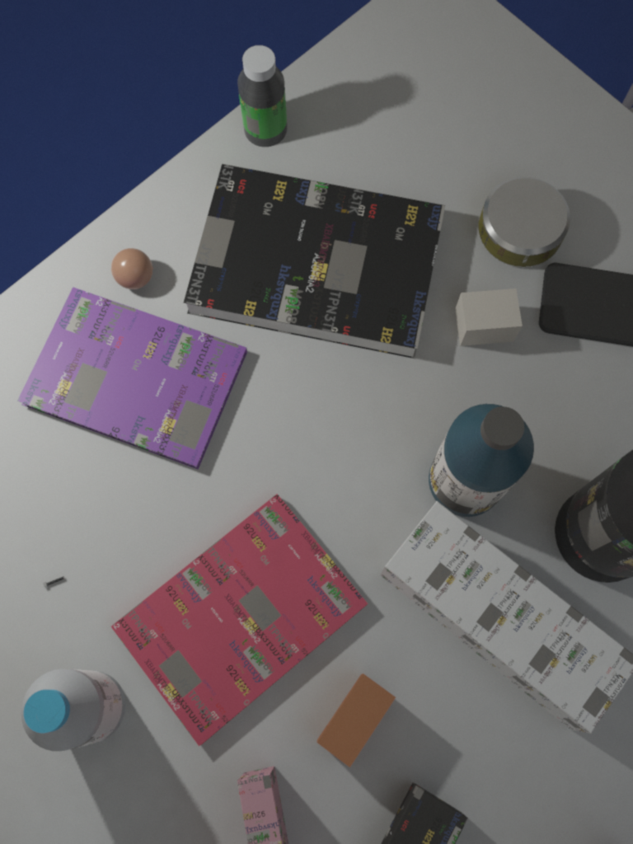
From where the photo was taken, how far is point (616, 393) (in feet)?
2.801

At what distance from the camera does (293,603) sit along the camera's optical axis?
30.97 inches

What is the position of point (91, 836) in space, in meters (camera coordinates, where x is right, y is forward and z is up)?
(-0.187, 0.746, -0.345)

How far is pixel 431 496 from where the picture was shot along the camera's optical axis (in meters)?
0.826

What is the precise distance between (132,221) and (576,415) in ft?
1.573

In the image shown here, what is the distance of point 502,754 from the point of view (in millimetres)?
763

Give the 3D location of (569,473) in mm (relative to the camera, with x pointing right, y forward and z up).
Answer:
(235, 832, -48)

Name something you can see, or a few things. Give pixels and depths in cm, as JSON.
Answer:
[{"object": "block", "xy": [488, 316], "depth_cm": 83.4}, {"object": "box", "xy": [510, 619], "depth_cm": 73.3}]

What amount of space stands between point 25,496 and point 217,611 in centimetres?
21.1

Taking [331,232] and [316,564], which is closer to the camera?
[316,564]

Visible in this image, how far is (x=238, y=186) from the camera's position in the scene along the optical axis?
0.888 meters

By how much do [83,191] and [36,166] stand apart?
111 millimetres

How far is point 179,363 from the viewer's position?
850mm

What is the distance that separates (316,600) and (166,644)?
0.135 metres

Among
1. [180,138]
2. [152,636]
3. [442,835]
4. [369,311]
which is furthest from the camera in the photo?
[180,138]

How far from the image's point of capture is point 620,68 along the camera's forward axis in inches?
70.69

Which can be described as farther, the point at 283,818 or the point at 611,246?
the point at 611,246

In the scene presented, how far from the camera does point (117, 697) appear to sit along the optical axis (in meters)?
0.748
